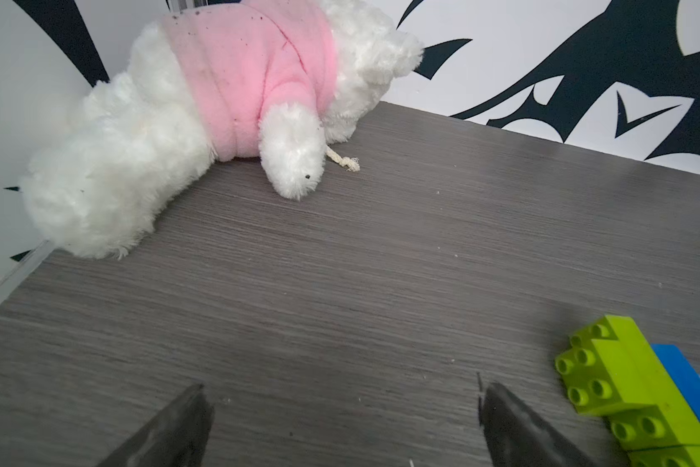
Please report the left/right offset of the square lime-green brick near (x=621, y=386) from the gripper.
1) 6.0 inches to the left
2) 6.0 inches to the right
2

How far must I push the gripper forward so the fingertips line up with the square lime-green brick near (x=621, y=386)?
1) 1.0 inches
2) 1.6 inches
2

